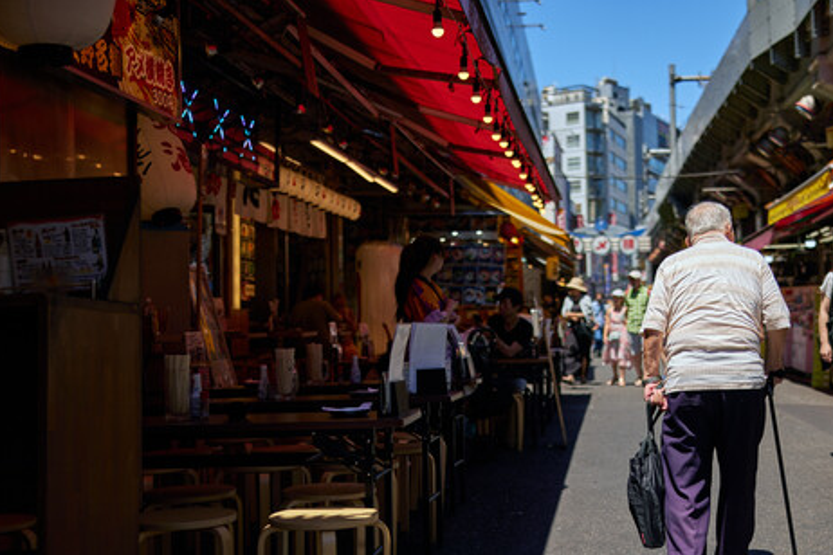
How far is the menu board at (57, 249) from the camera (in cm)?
361.5
